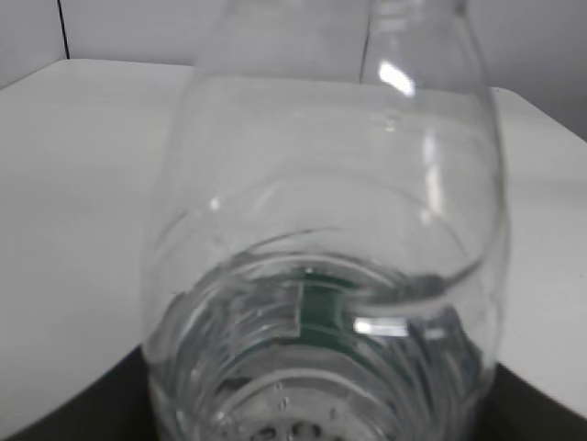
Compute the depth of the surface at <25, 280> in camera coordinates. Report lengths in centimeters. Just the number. 23.8
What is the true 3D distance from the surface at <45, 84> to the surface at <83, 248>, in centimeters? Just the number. 32.8
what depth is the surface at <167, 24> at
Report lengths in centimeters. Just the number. 59.3
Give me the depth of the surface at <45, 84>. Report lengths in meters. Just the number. 0.507
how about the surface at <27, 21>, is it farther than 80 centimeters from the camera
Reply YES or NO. NO
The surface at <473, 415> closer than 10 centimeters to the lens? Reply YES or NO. YES
